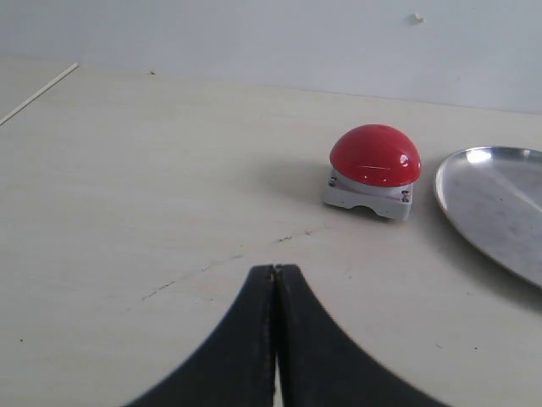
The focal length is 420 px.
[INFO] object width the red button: 0.07 m.
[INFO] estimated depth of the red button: 0.35 m.
